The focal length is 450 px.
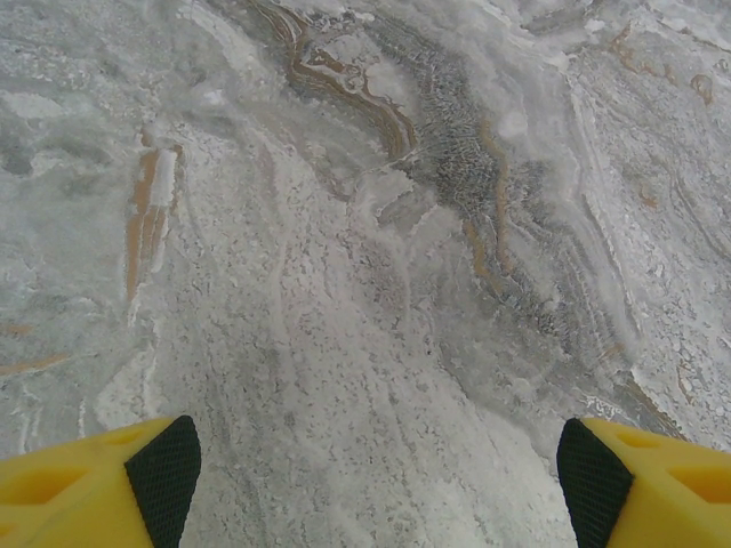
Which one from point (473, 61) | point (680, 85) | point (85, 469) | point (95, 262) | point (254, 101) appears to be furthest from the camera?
point (680, 85)

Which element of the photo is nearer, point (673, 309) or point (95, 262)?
point (95, 262)

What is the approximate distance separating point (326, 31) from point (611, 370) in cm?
16.7

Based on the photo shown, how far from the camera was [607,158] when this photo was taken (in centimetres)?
18.8

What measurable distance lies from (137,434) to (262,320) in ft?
0.204

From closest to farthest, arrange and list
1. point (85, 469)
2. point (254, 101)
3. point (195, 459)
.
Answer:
point (85, 469) → point (195, 459) → point (254, 101)

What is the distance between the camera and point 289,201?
0.152m

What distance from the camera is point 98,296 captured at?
0.131m

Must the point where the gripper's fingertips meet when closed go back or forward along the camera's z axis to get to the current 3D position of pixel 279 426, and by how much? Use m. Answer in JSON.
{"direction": "forward", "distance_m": 0.041}

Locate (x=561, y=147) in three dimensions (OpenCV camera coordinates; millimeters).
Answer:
(78, -52, 184)

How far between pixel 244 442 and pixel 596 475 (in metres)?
0.094

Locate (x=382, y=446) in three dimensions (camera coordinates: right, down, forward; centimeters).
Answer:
(0.3, 5.4, 13.9)

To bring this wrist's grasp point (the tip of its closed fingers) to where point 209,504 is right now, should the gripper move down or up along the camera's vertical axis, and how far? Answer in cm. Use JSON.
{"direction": "down", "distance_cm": 3.0}

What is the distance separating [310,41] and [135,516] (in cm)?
16.1

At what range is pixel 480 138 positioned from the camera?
17.5 cm

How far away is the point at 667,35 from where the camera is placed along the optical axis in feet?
0.705

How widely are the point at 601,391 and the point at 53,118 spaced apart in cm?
20.7

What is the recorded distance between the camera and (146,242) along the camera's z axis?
0.138 metres

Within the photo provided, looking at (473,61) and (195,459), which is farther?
(473,61)

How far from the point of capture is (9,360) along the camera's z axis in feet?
0.401

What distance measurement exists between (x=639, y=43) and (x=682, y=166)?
63mm

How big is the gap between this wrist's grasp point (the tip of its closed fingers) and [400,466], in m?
0.053

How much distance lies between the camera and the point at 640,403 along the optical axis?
16.4 cm

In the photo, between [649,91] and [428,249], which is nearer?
[428,249]

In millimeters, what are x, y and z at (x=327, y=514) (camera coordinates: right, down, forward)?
(-13, 71, 131)

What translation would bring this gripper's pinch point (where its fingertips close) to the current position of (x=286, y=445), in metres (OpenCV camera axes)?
(-0.027, 0.016, 0.040)

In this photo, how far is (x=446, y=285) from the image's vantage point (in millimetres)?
157
